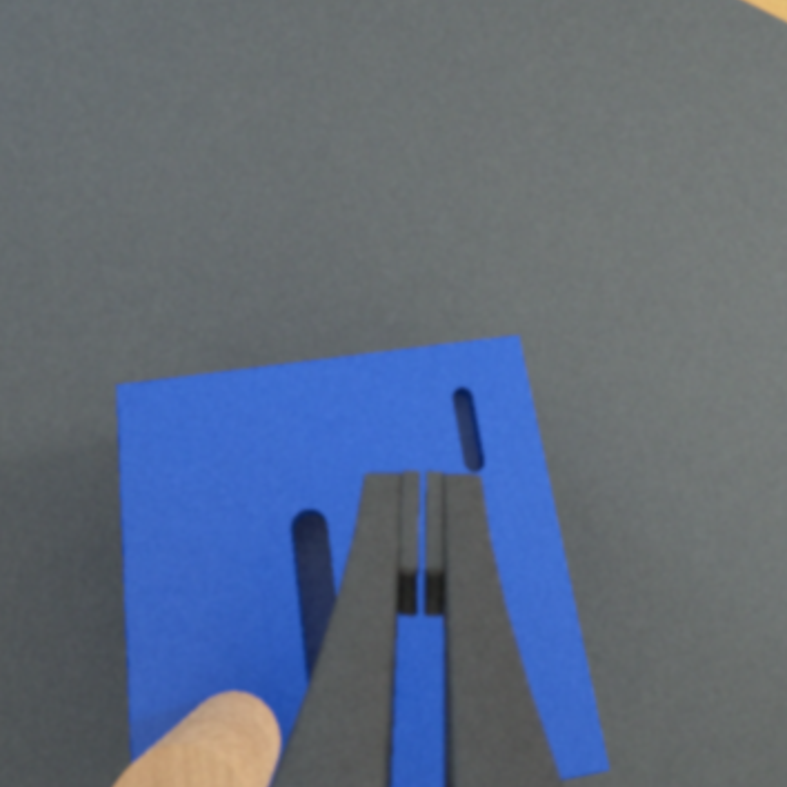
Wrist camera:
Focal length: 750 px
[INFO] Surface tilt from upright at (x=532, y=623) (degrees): 90
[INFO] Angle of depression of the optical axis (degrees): 76
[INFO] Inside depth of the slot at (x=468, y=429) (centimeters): 0.9
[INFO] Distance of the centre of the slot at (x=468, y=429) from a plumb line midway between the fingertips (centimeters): 3.8
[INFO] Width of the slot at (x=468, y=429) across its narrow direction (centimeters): 0.6
